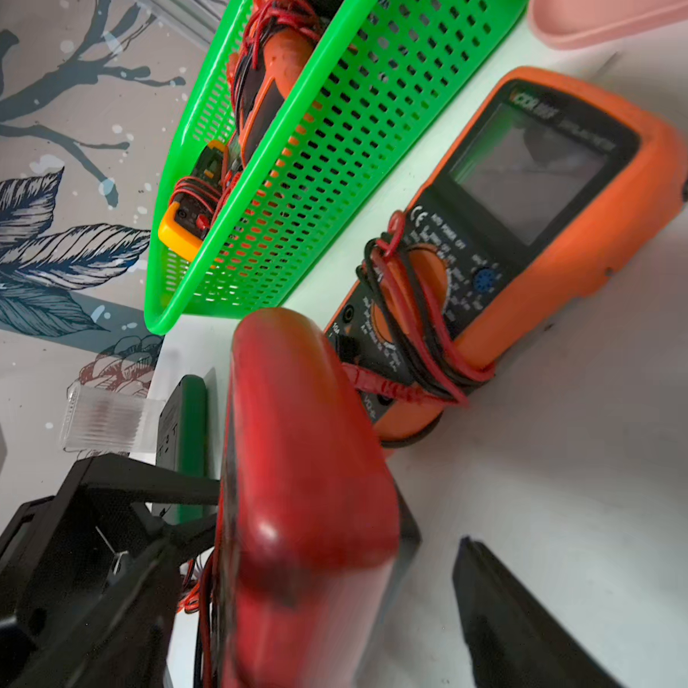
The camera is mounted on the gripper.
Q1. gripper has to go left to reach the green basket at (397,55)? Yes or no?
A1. no

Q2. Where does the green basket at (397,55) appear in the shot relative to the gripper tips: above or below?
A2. In the shot, the green basket at (397,55) is above the gripper tips.

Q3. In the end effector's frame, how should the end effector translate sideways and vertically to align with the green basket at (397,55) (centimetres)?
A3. You'd move 4 cm right and 12 cm up.

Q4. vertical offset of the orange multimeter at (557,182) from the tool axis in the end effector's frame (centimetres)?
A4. The gripper should go 7 cm up.

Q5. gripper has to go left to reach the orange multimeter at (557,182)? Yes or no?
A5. no

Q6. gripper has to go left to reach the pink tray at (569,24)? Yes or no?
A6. no

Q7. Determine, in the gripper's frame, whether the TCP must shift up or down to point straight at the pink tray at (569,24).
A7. The gripper should go up.

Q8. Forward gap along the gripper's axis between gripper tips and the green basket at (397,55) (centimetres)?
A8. 18 cm from the fingertips.

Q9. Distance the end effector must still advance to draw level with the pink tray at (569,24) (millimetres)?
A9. Still 168 mm.

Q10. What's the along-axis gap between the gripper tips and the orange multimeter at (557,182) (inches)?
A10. Close to 3 in.

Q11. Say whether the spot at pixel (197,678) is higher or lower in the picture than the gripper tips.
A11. In the picture, the spot at pixel (197,678) appears lower than the gripper tips.

